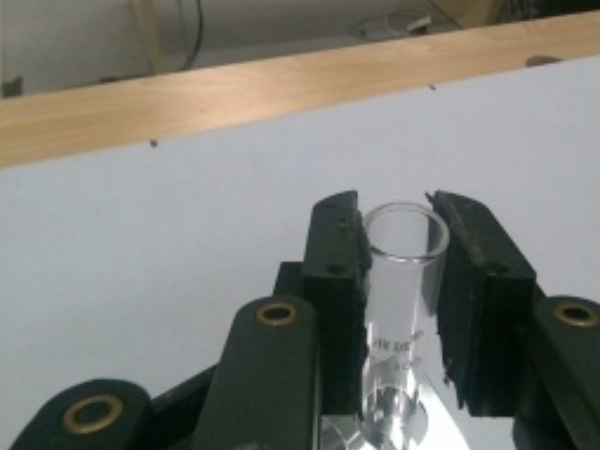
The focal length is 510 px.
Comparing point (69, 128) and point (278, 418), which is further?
point (69, 128)

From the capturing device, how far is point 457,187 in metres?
0.30

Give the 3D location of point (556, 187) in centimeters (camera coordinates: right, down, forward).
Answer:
(15.9, -2.3, 30.3)

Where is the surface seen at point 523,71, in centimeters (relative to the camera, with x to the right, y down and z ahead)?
(17.9, -12.2, 39.4)

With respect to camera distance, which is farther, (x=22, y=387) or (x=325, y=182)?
(x=325, y=182)

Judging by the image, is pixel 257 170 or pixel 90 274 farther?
pixel 257 170

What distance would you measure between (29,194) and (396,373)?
0.807 feet

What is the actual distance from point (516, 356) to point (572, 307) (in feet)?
0.04

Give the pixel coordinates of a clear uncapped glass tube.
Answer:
(401, 300)

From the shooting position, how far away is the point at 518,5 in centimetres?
167.7

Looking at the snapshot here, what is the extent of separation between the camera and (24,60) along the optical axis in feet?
5.31

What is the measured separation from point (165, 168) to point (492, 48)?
328 millimetres

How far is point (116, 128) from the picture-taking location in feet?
1.15

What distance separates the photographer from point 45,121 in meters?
0.35

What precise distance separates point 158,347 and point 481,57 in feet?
1.23

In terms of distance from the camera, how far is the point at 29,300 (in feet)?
0.77

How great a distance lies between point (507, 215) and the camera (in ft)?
0.93

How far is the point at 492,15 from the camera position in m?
1.73
